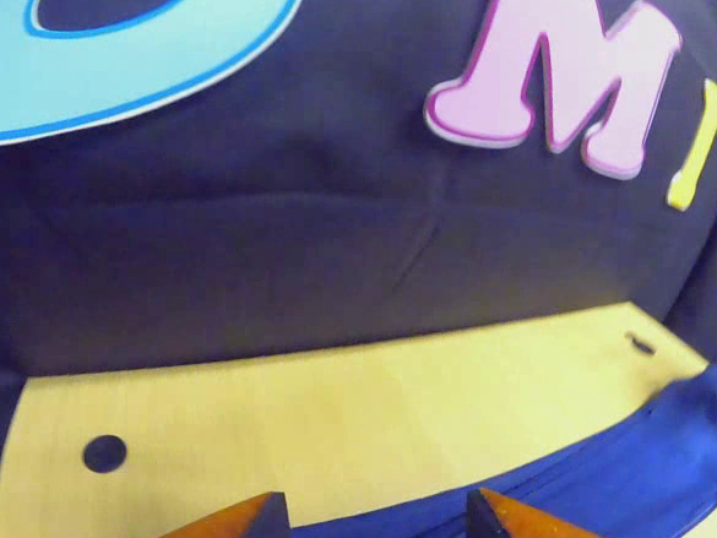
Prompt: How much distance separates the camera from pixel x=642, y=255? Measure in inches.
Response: around 23.0 in

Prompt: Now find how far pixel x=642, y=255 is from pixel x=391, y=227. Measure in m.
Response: around 0.527 m

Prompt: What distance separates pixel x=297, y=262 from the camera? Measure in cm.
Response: around 37.4 cm

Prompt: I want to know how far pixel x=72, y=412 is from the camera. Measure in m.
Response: around 0.329 m

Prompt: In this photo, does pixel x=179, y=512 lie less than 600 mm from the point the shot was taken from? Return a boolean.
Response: true

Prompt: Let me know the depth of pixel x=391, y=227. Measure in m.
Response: around 0.381 m

